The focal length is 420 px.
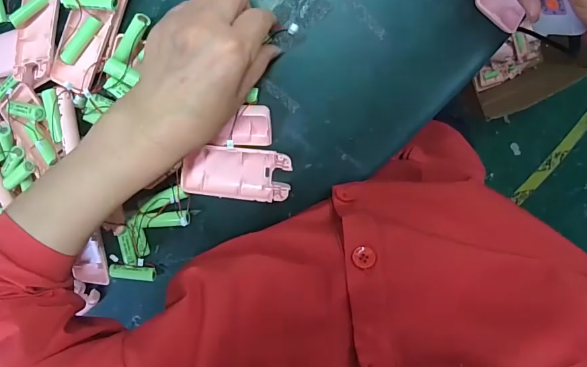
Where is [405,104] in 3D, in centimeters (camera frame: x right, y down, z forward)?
(9.6, -6.4, 33.9)

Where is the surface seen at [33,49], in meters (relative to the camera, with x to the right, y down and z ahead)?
(-0.234, -0.119, 0.311)

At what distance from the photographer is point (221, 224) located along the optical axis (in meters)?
0.381

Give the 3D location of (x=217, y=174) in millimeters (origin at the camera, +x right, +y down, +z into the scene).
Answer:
(-67, -7, 362)

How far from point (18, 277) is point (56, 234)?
1.72 inches

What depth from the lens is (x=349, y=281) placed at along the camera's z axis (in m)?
0.251

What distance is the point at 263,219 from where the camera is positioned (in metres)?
0.380

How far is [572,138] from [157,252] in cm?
127.7

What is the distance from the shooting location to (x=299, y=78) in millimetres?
337

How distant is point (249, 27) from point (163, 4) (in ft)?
0.377

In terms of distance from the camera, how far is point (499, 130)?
1.111 meters

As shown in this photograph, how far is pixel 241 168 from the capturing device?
360mm

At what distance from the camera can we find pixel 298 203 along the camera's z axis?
0.372 meters

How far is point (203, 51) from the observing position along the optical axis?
0.240 metres

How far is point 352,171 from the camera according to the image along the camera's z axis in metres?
0.360
